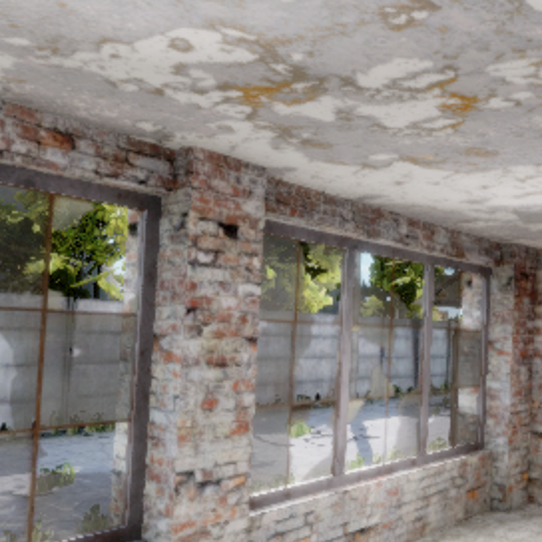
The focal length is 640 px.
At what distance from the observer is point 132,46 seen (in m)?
2.79

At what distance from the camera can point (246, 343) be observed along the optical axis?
446 centimetres

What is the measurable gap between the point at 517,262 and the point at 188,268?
4576 mm

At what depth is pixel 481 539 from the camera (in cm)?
607

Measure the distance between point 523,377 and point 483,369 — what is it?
55 cm

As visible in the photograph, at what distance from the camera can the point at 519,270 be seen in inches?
285

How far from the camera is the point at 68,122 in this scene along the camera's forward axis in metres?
3.93

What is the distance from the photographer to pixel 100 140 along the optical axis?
405 cm

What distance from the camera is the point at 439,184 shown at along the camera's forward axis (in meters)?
4.63

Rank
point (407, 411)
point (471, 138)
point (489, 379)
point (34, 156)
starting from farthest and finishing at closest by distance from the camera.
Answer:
point (407, 411) → point (489, 379) → point (34, 156) → point (471, 138)

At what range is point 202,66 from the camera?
2.91 metres

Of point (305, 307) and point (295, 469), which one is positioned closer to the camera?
point (295, 469)

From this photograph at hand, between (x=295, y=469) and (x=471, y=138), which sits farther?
(x=295, y=469)

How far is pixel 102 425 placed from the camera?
1909 cm

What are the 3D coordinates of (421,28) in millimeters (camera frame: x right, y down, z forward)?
(557, -869, 2281)

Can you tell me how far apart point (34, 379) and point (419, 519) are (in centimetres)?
1499

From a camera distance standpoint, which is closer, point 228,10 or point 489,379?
point 228,10

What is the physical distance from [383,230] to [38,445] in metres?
14.0

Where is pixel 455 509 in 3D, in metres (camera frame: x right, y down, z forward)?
(2.02, 2.61, 6.57)

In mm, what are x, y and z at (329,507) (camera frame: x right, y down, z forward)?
(521, 1984, 5257)

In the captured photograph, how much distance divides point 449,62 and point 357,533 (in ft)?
14.2

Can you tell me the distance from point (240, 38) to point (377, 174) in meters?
2.13

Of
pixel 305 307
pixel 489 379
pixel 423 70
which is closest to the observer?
pixel 423 70
